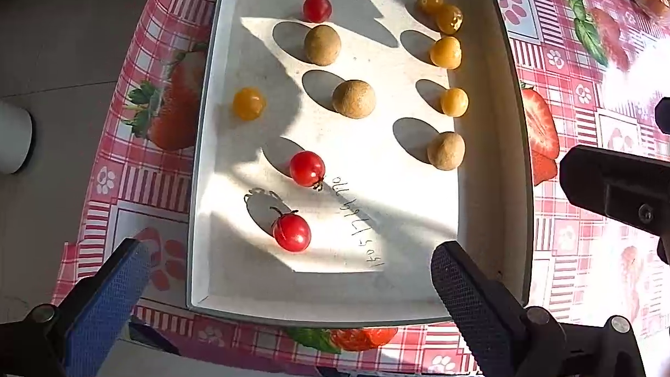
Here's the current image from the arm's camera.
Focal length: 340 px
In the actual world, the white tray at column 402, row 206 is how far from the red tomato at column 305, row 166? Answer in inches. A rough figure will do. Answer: About 3 inches, straight-line.
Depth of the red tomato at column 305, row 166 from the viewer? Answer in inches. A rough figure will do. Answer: Around 8 inches.
